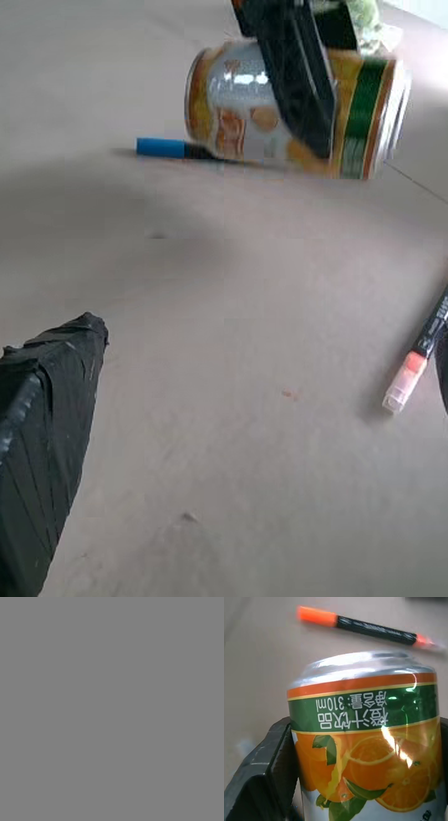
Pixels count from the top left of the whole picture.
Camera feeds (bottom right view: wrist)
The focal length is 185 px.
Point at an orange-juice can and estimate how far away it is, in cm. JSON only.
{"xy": [366, 737], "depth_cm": 6.0}
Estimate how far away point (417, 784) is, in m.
0.062
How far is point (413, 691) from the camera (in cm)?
6.2
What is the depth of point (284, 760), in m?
0.069
